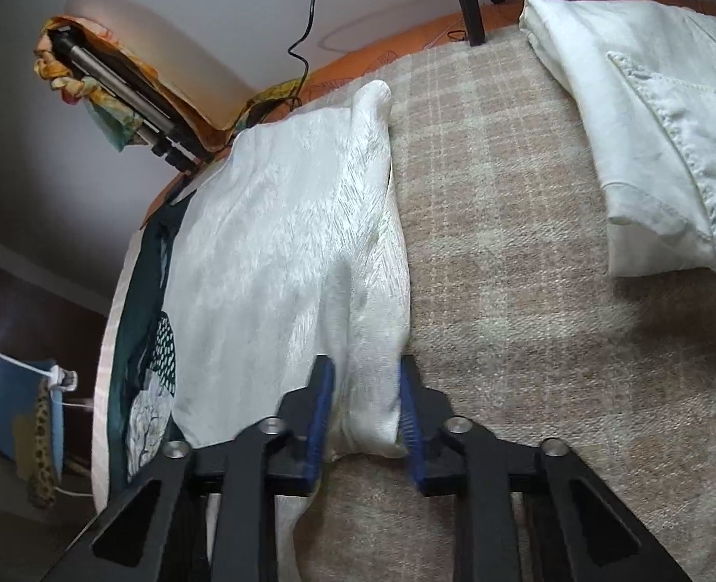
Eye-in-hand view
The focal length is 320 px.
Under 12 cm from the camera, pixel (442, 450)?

yep

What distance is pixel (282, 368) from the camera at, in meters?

approximately 0.156 m

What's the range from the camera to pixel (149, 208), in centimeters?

approximately 53.3 cm

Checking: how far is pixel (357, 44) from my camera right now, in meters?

approximately 0.256 m

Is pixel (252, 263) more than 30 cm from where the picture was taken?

nope

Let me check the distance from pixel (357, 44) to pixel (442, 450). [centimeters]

approximately 34.7 cm

